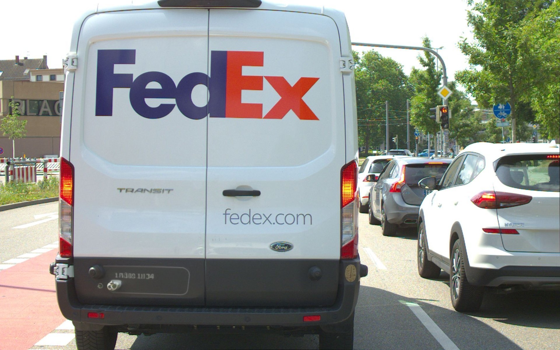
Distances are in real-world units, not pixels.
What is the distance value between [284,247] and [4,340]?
3086mm

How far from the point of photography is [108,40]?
20.8 ft

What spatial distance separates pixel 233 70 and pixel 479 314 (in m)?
4.34

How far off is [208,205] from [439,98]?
129ft

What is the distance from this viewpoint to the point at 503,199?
900 cm

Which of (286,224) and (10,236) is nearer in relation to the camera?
(286,224)

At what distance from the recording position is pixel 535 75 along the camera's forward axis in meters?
22.9

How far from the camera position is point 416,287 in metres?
11.7

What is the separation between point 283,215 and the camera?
6480 millimetres

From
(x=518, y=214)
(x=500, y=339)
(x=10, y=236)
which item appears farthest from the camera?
(x=10, y=236)

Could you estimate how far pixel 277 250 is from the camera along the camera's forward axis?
6.22 metres

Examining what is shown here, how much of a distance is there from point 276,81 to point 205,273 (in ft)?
4.17

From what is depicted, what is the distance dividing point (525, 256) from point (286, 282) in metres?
3.44

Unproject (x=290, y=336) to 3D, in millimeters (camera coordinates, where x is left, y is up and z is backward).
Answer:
(-90, -1178, -7183)

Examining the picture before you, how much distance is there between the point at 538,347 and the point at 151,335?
313 centimetres

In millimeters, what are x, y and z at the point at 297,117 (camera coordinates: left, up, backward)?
(-124, 337, -6286)

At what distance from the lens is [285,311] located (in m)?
6.12

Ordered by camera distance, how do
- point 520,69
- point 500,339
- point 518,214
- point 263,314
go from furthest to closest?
point 520,69
point 518,214
point 500,339
point 263,314

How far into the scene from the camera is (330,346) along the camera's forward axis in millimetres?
6940

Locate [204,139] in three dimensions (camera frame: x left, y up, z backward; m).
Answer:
(0.46, 0.20, -6.28)

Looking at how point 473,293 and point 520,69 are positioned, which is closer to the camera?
point 473,293

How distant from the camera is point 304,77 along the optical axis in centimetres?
632

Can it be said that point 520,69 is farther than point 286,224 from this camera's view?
Yes
